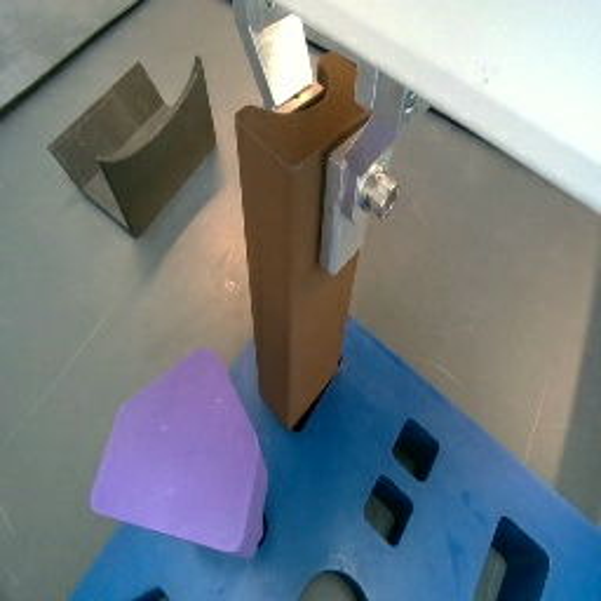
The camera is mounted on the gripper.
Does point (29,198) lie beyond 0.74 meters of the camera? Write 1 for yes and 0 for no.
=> 0
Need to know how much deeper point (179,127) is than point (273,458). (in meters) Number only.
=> 0.121
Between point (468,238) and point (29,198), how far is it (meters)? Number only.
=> 0.441
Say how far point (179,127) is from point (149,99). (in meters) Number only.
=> 0.094
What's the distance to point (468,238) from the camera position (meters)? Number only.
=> 0.347
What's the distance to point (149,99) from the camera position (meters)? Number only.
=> 0.408
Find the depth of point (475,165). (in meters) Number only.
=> 0.383
